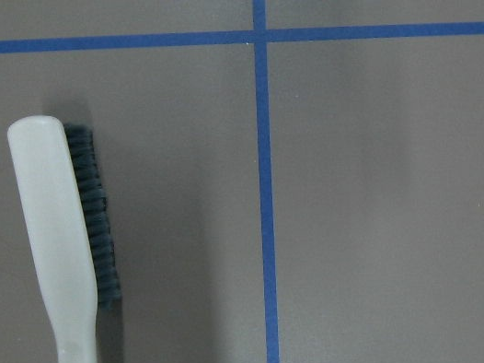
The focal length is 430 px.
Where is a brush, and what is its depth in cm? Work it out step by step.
Pixel: (58, 180)
Endpoints: (39, 283), (115, 270)
Size in pixels = sqrt((115 - 39)^2 + (283 - 270)^2) = 77 px
Actual size: about 5.6 cm
Depth = focal length * actual size / size in pixels = 430 * 5.6 / 77 = 31.3 cm
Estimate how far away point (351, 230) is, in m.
0.345
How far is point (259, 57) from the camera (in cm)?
33.9
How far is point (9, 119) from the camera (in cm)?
33.9
